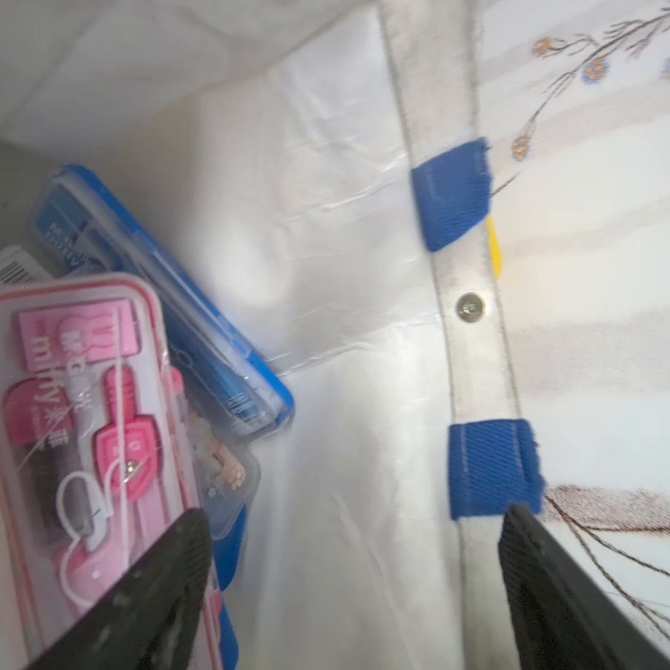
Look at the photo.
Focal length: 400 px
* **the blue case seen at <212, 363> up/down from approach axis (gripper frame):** Down 0.03 meters.
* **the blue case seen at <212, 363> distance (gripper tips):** 0.13 meters.
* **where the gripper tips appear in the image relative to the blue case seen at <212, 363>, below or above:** Below.
